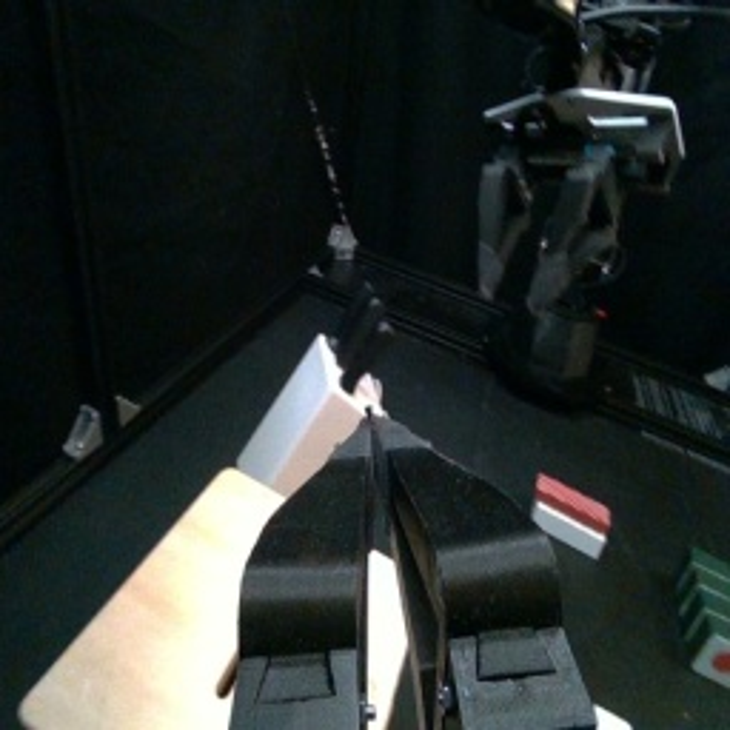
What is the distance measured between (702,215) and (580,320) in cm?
30.1

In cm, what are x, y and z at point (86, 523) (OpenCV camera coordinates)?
(-26.4, 11.0, 41.9)

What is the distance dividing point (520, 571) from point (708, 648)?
47.3cm

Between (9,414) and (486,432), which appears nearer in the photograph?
(9,414)

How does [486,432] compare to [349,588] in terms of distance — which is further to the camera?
[486,432]

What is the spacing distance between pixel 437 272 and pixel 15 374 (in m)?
0.73

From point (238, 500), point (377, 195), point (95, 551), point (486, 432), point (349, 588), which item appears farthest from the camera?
point (377, 195)

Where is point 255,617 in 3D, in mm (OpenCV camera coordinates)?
(-17, 29, 70)

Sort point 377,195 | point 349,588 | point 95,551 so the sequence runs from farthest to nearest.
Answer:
1. point 377,195
2. point 95,551
3. point 349,588

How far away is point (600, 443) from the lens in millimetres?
644

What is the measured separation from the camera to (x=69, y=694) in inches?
7.92

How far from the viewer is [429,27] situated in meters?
0.80

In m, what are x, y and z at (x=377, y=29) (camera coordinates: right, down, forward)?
(0.021, -0.474, 0.827)

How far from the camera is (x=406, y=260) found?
957 millimetres

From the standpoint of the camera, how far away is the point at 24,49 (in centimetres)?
34.1

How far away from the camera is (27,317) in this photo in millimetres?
385

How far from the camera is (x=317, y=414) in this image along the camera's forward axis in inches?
15.19

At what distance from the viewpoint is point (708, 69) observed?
0.69 meters

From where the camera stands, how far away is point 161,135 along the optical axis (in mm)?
472

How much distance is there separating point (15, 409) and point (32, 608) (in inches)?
5.15

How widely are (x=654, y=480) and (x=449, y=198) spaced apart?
51.6cm

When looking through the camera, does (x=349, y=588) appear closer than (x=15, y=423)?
Yes

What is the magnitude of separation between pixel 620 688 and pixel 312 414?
0.32 meters
